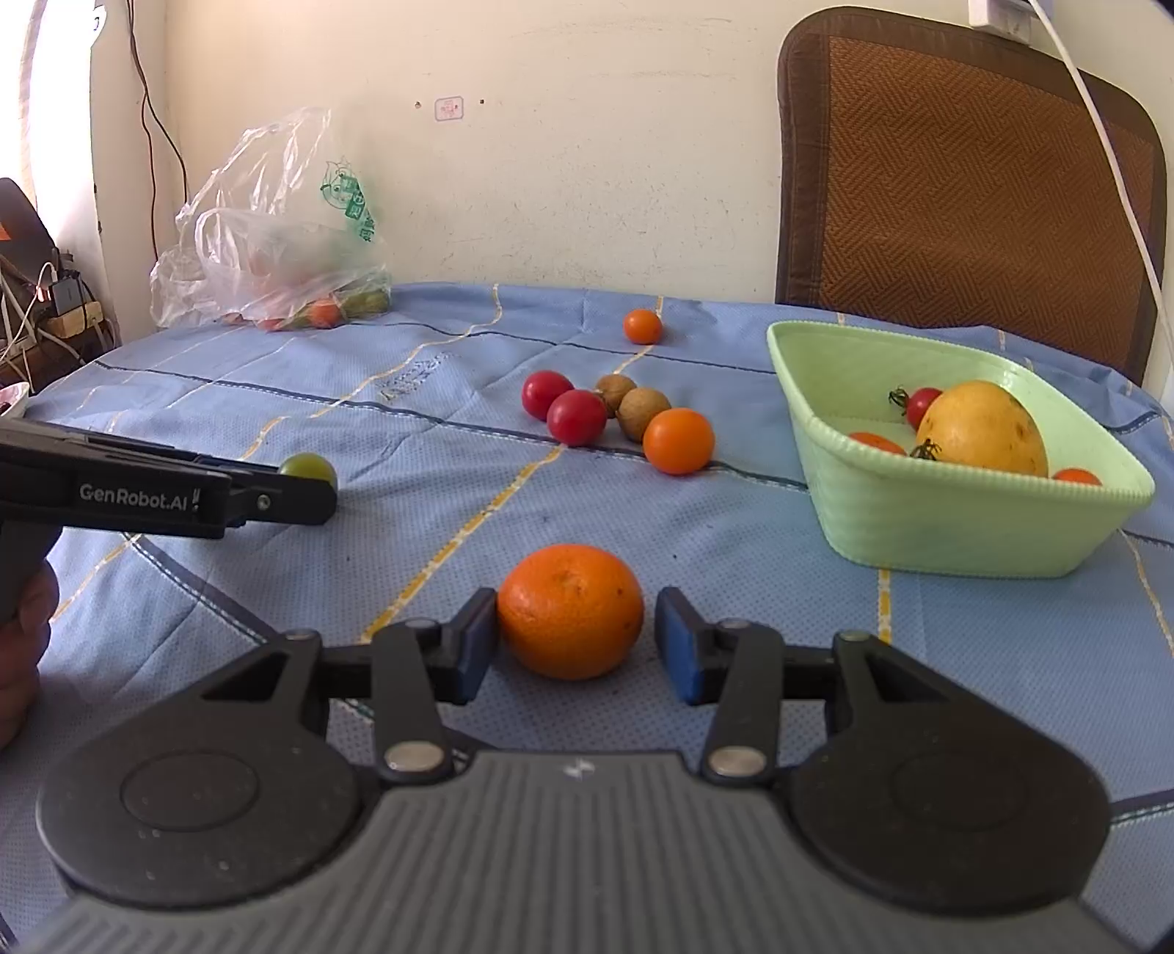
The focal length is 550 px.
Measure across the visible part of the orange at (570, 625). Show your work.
Actual span ~ 3.4 cm
Edges: (570, 544), (570, 679)
Span in the image = 679 - 544 = 135 px
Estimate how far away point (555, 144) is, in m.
0.441
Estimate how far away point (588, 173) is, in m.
0.447
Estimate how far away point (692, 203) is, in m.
0.427
